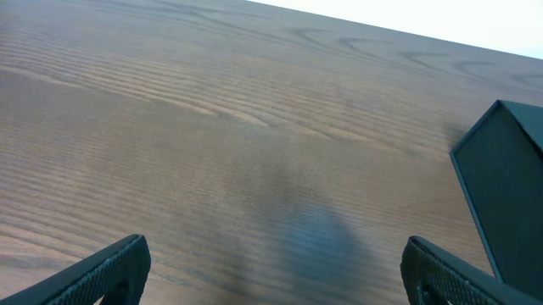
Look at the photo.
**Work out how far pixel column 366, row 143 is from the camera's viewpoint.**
About 31.6 centimetres.

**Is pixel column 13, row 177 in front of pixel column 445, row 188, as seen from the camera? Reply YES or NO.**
YES.

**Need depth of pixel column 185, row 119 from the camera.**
Looks like 30.5 centimetres.

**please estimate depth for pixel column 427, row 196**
Pixel column 427, row 196 sits about 27.6 centimetres away.

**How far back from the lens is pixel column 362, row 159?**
It's roughly 29.9 centimetres from the lens.

